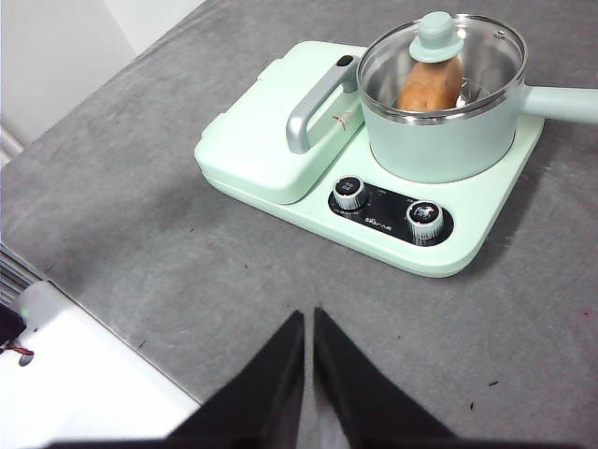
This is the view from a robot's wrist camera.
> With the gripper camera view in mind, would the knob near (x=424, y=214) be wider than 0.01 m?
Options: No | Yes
Yes
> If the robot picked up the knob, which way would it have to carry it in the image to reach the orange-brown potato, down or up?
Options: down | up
up
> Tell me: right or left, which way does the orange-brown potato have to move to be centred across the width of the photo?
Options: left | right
left
